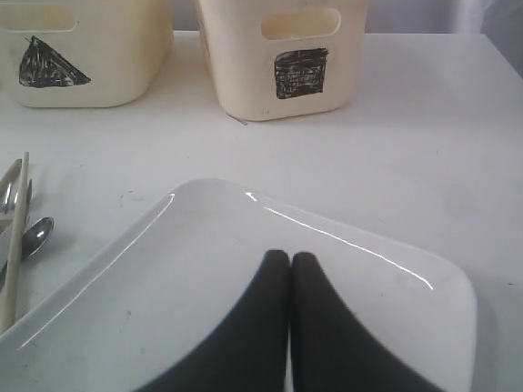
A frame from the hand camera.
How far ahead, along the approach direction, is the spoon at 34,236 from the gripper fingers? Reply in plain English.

22.0 cm ahead.

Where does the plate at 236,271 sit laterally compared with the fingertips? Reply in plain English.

Looks like 3.9 cm to the left.

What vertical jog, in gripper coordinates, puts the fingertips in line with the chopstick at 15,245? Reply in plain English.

The up/down offset of the chopstick at 15,245 from the tool axis, in the gripper frame, is 11.0 cm down.

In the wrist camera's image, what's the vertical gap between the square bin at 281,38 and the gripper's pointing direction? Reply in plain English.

Should be 3.1 cm up.

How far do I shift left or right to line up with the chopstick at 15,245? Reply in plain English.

My estimate is 21.2 cm to the left.

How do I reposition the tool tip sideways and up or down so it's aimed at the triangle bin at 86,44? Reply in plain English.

Just 20.7 cm to the left and 2.5 cm up.

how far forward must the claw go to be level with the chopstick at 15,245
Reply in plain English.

About 20.9 cm.

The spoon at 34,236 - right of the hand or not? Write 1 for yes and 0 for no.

0

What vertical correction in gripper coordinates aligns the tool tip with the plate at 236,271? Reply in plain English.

For the arm to point straight at the plate at 236,271, its up/down shift in gripper coordinates is 12.1 cm down.

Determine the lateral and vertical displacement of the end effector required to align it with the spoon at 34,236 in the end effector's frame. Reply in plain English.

Aligning the claw with the spoon at 34,236 in the end effector's frame takes 20.3 cm to the left and 10.8 cm down.

